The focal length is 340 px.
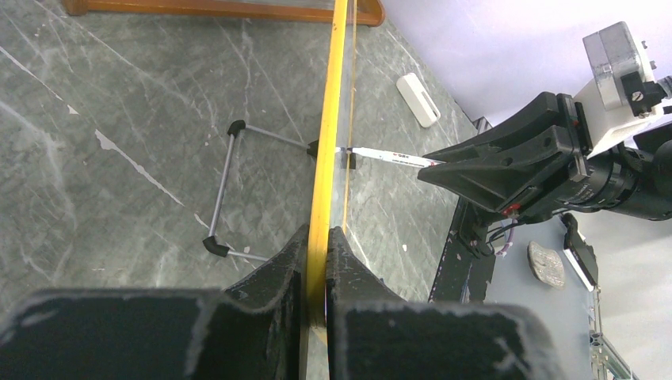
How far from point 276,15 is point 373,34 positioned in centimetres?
23.3

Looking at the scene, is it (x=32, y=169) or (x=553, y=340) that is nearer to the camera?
(x=32, y=169)

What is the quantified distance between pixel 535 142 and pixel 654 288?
0.943 meters

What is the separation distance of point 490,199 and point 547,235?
0.643 meters

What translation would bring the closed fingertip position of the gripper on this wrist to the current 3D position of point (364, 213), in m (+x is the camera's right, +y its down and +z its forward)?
(0.046, 0.012, 0.323)

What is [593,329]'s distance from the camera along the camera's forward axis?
0.810 metres

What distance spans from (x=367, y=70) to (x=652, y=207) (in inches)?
17.26

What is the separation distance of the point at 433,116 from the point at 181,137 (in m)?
0.448

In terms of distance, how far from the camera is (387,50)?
2.162ft

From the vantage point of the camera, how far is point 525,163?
0.855 ft

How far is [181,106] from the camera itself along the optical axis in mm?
358

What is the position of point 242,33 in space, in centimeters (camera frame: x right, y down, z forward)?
(-12.1, -20.7, 44.4)

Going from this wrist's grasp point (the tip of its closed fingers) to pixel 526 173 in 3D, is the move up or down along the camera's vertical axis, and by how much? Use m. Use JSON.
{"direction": "up", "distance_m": 0.032}

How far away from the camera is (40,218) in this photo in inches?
10.16

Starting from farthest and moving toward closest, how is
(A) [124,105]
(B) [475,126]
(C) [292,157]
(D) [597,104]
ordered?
1. (B) [475,126]
2. (C) [292,157]
3. (A) [124,105]
4. (D) [597,104]

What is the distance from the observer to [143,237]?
29.6 centimetres

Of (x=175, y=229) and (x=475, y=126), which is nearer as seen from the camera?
(x=175, y=229)

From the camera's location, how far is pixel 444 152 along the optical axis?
31.5 centimetres

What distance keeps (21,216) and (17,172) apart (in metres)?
0.035

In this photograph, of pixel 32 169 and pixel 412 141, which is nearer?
pixel 32 169

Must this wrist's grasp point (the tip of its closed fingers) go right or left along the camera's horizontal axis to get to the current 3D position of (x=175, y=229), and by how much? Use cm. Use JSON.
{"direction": "left", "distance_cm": 14.1}

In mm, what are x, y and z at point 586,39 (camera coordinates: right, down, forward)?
(167, -101, 224)

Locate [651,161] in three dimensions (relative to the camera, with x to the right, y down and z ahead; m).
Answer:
(0.253, -0.024, 0.271)

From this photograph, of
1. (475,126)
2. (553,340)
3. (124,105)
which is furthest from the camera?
(475,126)

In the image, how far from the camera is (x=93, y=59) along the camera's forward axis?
319 millimetres

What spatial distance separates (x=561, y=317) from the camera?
0.729m

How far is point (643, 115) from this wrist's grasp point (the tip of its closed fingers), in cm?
21.5
